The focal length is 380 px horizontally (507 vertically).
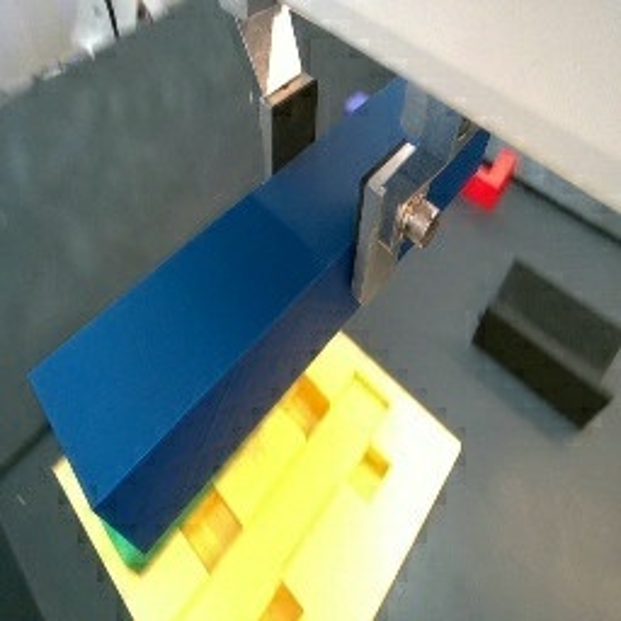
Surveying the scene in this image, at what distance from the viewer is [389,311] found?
438 mm

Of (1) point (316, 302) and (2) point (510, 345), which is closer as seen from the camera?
(1) point (316, 302)

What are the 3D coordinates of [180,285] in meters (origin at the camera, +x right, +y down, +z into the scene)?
(-0.039, -0.007, 0.121)

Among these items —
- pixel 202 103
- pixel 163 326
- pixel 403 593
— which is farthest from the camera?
pixel 202 103

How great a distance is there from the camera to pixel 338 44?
0.571m

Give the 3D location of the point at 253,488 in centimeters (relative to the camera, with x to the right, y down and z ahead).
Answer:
(-3.8, 10.1, 29.1)

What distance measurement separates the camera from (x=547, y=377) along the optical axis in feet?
1.209

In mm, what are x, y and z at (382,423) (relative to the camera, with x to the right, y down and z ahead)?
(65, 69, 315)

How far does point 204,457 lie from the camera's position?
0.119 metres

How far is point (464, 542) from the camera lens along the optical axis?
32.3 centimetres

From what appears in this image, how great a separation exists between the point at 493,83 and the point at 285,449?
0.895 feet

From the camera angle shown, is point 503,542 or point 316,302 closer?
point 316,302

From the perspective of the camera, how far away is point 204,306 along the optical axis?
0.118 m

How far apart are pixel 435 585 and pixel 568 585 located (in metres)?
0.109

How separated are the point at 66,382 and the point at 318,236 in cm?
8.4

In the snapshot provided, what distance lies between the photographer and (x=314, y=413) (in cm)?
34.6

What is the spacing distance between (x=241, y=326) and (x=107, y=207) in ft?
1.126

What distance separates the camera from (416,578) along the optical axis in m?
0.310

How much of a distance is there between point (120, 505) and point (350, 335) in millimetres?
341

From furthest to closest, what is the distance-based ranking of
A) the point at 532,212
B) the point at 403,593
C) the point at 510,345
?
the point at 532,212 > the point at 510,345 > the point at 403,593

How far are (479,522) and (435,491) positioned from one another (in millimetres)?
76

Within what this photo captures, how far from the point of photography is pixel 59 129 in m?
0.363

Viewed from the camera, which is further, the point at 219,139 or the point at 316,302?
the point at 219,139
